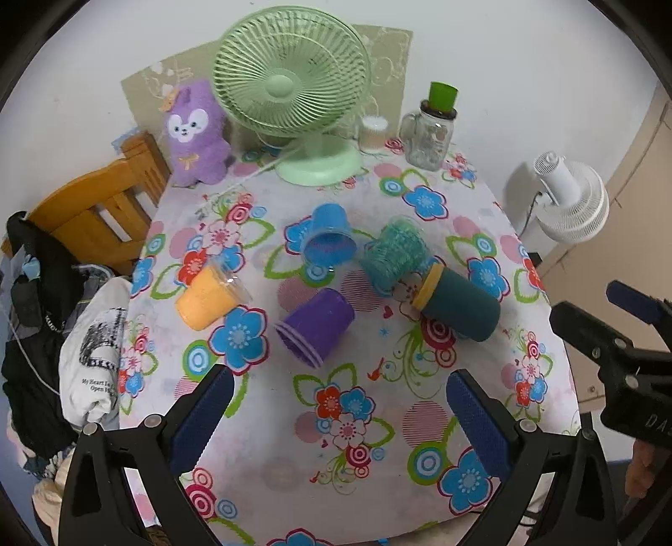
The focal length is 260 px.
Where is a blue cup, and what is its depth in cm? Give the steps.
Position in the image: (330, 242)
Edges: (315, 208), (335, 265)
Size in pixels = sqrt((335 - 315)^2 + (265 - 208)^2) = 60 px
Physical size: about 8.6 cm
Distance = focal length * physical size / size in pixels = 260 * 8.6 / 60 = 37.3 cm
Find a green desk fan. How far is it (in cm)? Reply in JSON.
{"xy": [294, 101], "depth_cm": 25.9}
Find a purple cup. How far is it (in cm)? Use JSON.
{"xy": [315, 328], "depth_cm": 25.6}
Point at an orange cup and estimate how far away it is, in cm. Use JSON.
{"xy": [208, 300], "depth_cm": 28.0}
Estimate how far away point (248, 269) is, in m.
0.362
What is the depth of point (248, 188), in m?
0.444
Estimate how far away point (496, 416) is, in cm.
7.0
